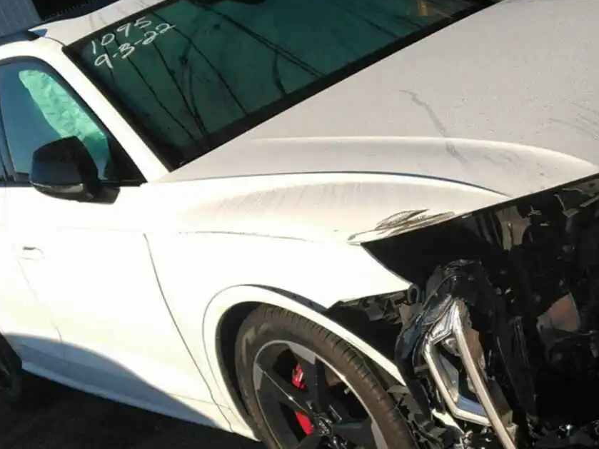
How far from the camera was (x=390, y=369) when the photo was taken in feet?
9.21

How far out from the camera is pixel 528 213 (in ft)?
9.07

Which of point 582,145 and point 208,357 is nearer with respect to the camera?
point 582,145

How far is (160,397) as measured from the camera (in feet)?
13.3

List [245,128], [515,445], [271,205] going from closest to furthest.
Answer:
[515,445], [271,205], [245,128]

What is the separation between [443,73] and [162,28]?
1.19 metres

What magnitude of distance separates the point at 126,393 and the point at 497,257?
7.04ft

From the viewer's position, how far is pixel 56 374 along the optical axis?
5.00 metres

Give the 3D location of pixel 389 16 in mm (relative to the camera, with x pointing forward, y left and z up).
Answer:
(4316, -385, 875)

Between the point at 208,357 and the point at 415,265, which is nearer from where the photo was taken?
the point at 415,265

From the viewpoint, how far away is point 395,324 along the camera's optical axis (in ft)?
9.21

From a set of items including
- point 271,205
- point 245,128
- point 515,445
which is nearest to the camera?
point 515,445

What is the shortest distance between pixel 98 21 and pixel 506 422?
2.43 meters

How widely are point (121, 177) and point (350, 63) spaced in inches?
39.1

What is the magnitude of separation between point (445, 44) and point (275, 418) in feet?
5.19

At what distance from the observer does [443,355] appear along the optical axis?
2663mm

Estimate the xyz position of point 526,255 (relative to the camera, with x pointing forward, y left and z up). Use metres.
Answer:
(2.79, -0.64, -0.09)

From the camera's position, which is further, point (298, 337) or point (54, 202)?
point (54, 202)

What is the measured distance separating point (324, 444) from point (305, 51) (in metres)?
1.59

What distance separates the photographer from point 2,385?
19.0ft

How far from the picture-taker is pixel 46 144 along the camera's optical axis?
12.9 ft

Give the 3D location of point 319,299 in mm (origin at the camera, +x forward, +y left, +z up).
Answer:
(2898, -59, -217)

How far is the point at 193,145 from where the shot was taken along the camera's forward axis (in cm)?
360
